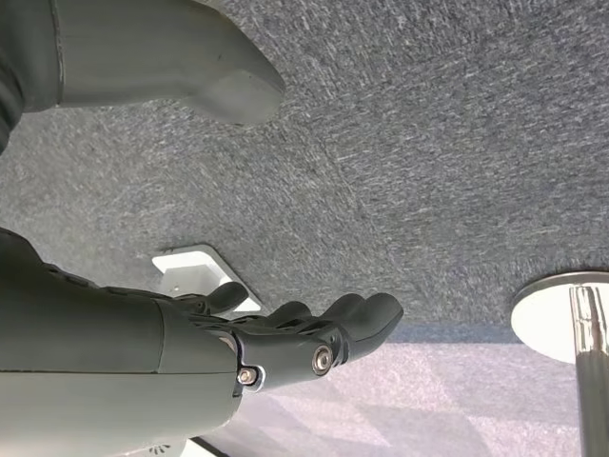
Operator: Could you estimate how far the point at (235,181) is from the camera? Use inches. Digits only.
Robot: 44
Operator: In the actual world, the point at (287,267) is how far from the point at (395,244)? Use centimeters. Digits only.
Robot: 36
